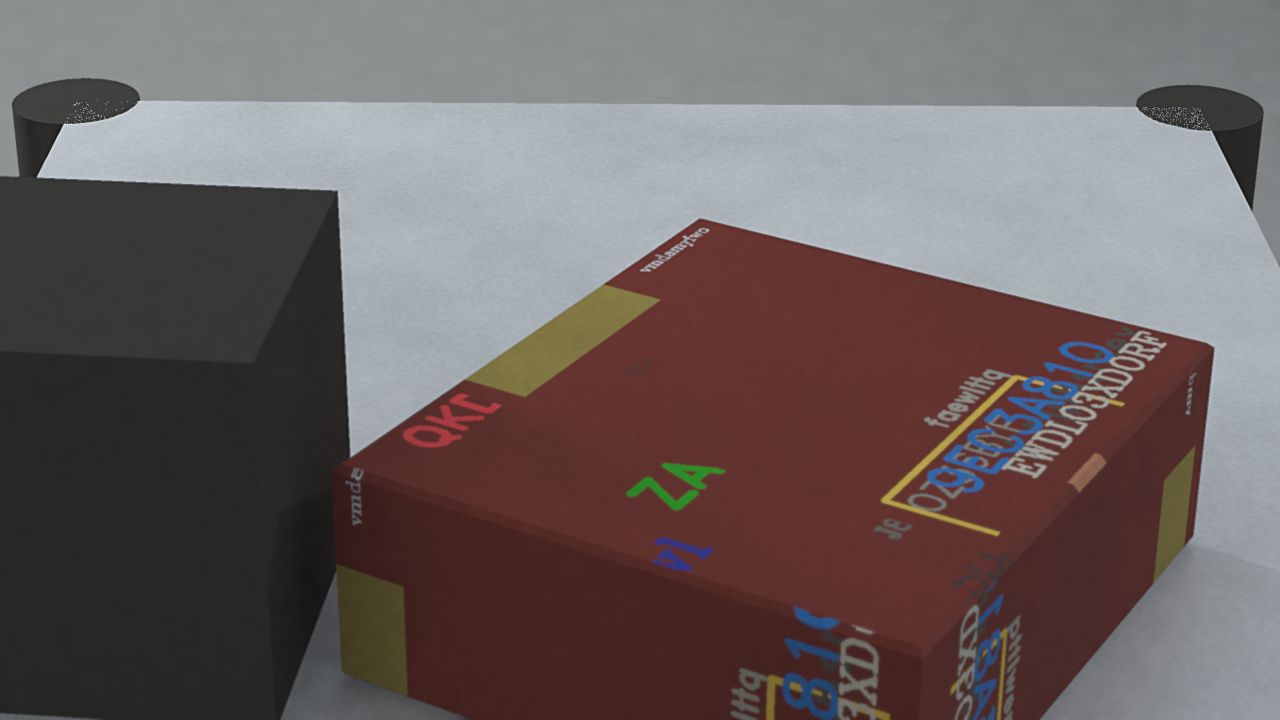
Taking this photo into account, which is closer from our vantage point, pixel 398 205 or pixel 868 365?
pixel 868 365

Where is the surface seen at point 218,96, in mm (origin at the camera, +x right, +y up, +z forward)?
(-526, 329, 3398)

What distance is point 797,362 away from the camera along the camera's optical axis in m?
0.321

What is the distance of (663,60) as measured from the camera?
352.1cm

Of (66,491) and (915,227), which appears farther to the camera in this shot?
(915,227)

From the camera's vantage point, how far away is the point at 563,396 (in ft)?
1.026

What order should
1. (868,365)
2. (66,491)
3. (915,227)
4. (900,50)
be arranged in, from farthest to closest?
1. (900,50)
2. (915,227)
3. (868,365)
4. (66,491)

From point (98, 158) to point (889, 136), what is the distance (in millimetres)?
131

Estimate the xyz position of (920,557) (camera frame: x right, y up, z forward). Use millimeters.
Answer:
(29, -20, 281)

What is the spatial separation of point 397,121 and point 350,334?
8.2 cm

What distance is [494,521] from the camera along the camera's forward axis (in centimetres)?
28.9

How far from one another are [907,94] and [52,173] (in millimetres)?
3022

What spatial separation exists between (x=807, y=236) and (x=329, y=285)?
12.0 centimetres

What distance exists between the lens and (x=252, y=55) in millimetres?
3529

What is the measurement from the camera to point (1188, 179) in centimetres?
44.2

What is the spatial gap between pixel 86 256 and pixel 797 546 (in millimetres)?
87

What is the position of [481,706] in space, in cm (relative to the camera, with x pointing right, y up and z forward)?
(-1.7, -3.8, 30.0)

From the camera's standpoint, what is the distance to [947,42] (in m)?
3.588

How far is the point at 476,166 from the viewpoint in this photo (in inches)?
17.54

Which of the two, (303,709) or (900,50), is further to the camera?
(900,50)

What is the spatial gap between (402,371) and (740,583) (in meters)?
0.114

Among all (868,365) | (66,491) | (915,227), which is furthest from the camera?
(915,227)

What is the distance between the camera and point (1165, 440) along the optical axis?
12.53 inches
